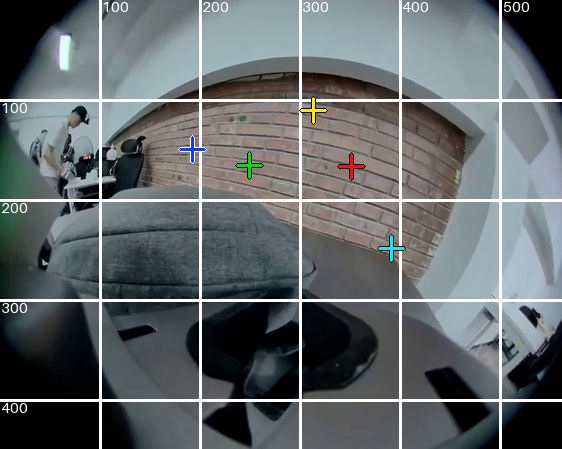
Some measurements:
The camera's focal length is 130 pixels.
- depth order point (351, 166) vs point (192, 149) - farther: point (192, 149)
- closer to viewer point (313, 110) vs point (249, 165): point (313, 110)
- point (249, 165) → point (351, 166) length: 435mm
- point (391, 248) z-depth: 468mm
